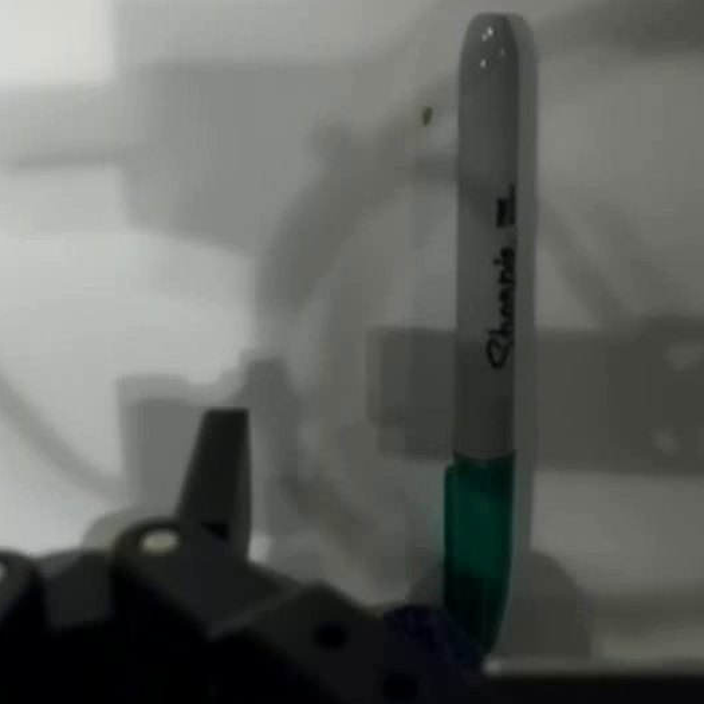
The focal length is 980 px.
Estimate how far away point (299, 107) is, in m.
0.181
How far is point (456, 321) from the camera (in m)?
0.199
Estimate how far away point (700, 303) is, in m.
0.202
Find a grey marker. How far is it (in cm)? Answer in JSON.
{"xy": [488, 78], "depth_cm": 17.9}
